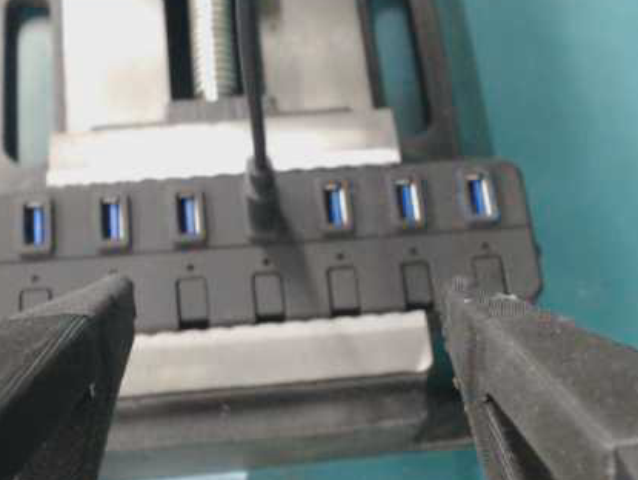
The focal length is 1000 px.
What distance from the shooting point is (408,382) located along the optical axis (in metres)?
0.267

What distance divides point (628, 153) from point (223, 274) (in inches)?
6.51

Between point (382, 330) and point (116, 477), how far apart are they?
9.3cm

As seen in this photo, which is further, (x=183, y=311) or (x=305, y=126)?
(x=305, y=126)

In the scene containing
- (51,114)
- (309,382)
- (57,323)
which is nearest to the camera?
(57,323)

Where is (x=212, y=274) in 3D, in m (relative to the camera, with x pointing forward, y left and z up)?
(0.271, 0.029, -0.009)

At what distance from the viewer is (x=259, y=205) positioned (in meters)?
0.263

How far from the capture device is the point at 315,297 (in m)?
0.271

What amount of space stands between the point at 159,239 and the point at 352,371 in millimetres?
64

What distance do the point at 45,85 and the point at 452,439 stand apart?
187mm

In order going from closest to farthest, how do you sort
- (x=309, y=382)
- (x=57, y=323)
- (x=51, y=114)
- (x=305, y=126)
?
(x=57, y=323) < (x=309, y=382) < (x=305, y=126) < (x=51, y=114)

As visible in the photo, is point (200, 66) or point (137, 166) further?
point (200, 66)

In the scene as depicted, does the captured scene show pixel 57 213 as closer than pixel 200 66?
Yes

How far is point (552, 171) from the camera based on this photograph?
0.353 meters

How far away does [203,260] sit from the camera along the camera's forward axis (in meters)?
0.272

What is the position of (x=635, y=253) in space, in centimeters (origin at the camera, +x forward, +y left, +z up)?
(34.3, -10.8, -0.5)

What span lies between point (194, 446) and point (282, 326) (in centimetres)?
4.0

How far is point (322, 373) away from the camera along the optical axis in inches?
10.34

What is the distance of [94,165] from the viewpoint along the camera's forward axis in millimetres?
282

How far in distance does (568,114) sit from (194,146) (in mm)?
147

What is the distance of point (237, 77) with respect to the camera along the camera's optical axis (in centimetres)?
31.2

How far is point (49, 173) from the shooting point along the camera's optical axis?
28.1 cm

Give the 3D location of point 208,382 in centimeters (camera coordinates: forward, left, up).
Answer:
(26.0, 2.9, -3.7)
